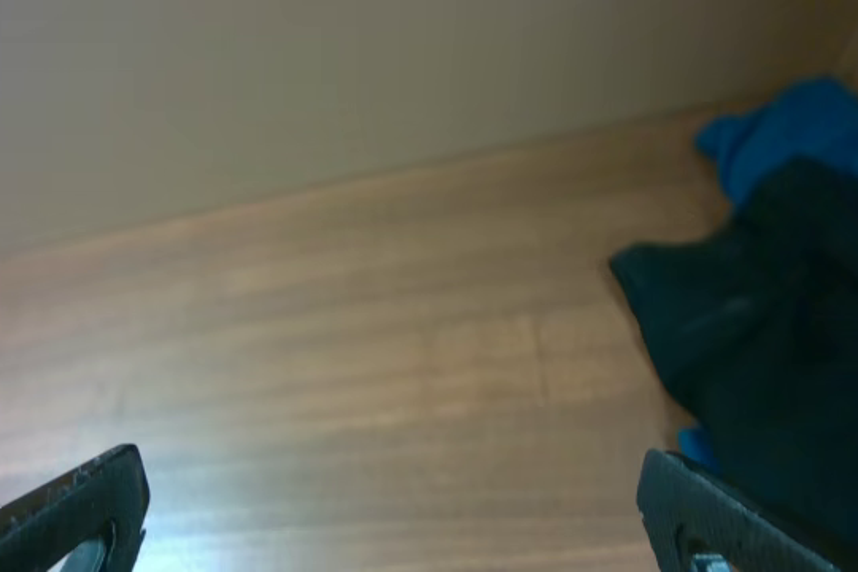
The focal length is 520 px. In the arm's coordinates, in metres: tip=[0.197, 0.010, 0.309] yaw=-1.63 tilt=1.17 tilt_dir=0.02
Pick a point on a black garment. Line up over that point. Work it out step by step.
Black garment: pixel (774, 307)
Where the gripper would land: below the image
Error right in the image ≈ 0.251 m
Error up in the image ≈ 0.230 m
Image right, in the arm's axes = (cos(yaw), sin(yaw)) = (cos(-1.63), sin(-1.63)) = (-0.059, -0.998)
Image up, in the arm's axes = (-sin(yaw), cos(yaw)) = (0.998, -0.059)
Move = error right * image right + error up * image up = 0.251 * (-0.059, -0.998) + 0.230 * (0.998, -0.059) = (0.215, -0.264) m
New position = tip + move = (0.197, 0.010) + (0.215, -0.264) = (0.412, -0.254) m
Length of the move = sqrt(0.215^2 + (-0.264)^2) = 0.340 m
Lined up already (within 0.02 m)? 0.340 >= 0.02, so no
